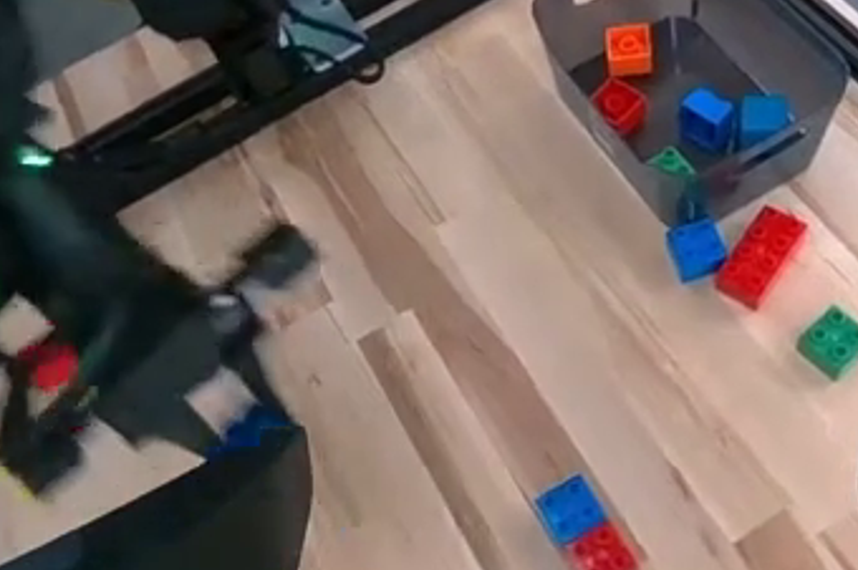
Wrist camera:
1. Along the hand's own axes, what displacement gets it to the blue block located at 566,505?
In the end effector's own frame, reaching the blue block located at 566,505 takes a move of 1.8 centimetres to the right, 21.7 centimetres down and 31.6 centimetres forward.
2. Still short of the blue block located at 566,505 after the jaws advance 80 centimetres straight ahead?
No.
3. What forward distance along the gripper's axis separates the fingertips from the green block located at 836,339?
I'd say 36.6 centimetres.
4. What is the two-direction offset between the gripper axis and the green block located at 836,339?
Shift 18.3 centimetres to the right and 13.2 centimetres down.
